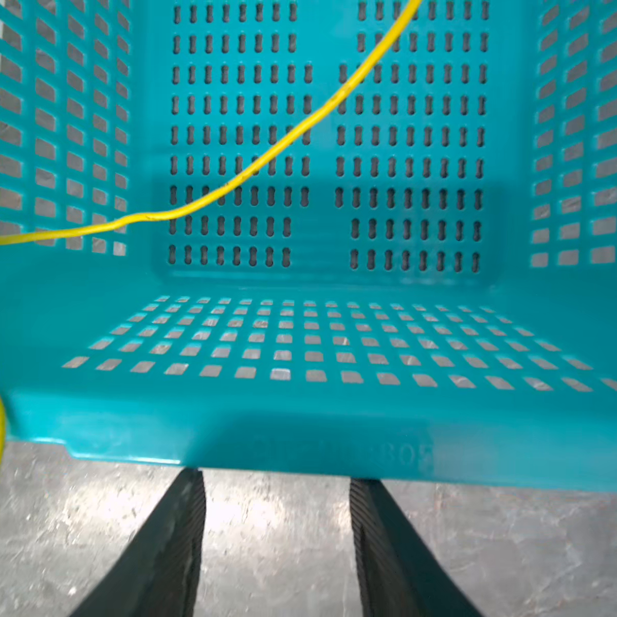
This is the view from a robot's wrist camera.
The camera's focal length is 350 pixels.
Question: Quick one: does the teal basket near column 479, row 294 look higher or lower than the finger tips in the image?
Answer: In the image, the teal basket near column 479, row 294 appears higher than the finger tips.

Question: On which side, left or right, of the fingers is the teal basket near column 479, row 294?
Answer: Pretty sure it's right.

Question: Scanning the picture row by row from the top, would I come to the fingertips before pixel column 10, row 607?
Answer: Yes.

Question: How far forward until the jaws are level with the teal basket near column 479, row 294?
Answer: Roughly 0.102 meters ahead of the tips.

